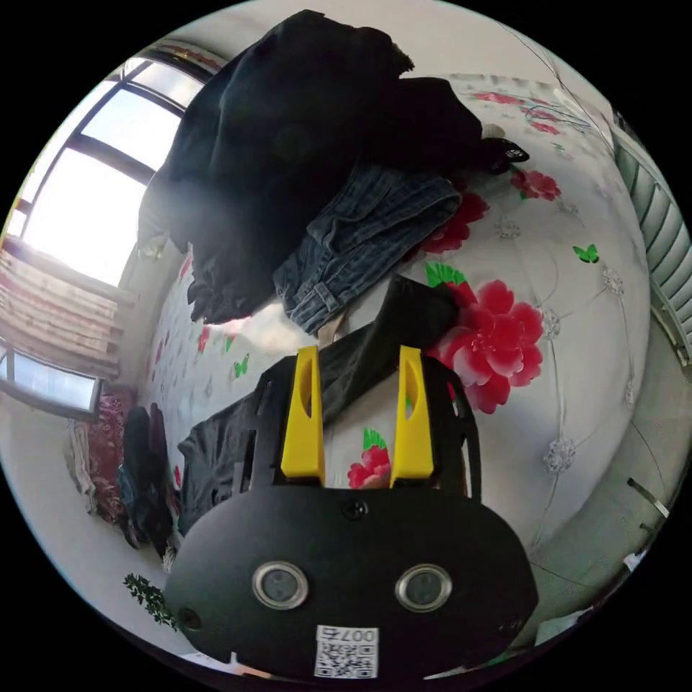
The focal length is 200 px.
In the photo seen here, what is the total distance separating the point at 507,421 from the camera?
0.19 meters

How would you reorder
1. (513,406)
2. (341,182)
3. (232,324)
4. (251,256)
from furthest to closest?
1. (232,324)
2. (251,256)
3. (341,182)
4. (513,406)

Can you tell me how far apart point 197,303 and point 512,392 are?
0.99 metres

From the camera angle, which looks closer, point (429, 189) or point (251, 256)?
point (429, 189)

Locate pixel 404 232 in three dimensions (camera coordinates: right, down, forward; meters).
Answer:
(0.090, -0.193, 0.282)

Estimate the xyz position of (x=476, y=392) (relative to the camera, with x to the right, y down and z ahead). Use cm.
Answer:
(16.1, 4.8, 22.2)

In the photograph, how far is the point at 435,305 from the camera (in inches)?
9.20

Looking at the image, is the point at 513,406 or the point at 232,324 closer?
the point at 513,406

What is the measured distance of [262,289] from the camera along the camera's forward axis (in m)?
0.45

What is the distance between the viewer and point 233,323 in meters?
0.54

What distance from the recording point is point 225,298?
551 mm

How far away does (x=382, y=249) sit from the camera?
0.30 metres

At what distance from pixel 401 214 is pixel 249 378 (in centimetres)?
44.4

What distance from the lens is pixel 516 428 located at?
184 mm

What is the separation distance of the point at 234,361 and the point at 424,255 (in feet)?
1.62

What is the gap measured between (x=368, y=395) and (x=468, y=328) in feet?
0.56

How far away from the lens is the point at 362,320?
0.33 meters

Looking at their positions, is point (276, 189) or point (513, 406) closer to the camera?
point (513, 406)

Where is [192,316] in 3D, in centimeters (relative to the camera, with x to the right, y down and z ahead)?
(-68.5, -16.6, 74.1)

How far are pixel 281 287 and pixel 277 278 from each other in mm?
24

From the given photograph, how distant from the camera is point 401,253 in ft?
0.95

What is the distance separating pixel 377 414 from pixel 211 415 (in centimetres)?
49.5

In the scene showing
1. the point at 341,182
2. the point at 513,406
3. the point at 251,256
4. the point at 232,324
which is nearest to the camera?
the point at 513,406
